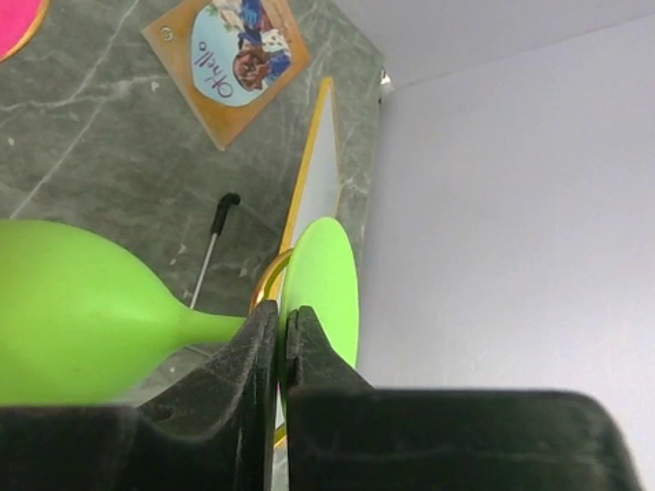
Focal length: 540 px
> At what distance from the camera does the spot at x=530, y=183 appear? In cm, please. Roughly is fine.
About 65 cm
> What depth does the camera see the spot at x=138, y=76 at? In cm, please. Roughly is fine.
About 46 cm
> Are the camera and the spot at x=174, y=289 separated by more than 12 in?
Yes
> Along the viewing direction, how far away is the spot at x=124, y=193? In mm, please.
About 445 mm
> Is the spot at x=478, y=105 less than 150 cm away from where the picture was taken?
Yes
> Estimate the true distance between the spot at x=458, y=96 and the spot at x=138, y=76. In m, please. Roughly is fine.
About 0.45 m
